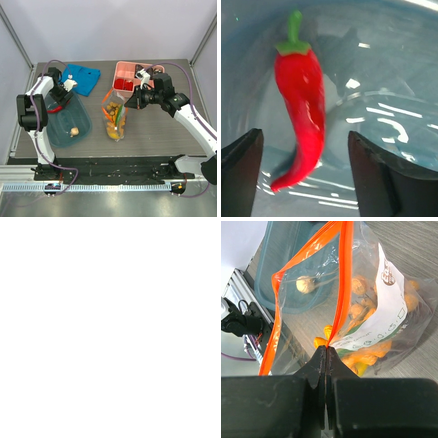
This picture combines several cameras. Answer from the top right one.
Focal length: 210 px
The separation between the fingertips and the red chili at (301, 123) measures 0.5 inches.
